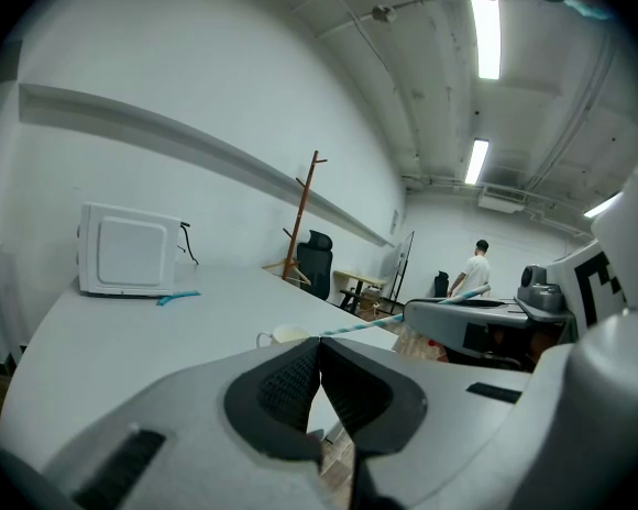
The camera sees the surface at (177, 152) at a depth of 71 cm.
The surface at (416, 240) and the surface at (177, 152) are 464 cm apart.
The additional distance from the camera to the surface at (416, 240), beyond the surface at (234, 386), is 388 cm.
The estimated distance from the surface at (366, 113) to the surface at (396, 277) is 355 cm.
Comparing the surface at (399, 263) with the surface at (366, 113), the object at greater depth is the surface at (399, 263).
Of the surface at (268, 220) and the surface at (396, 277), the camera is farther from the surface at (396, 277).
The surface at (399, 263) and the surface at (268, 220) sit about 348 cm from each other.
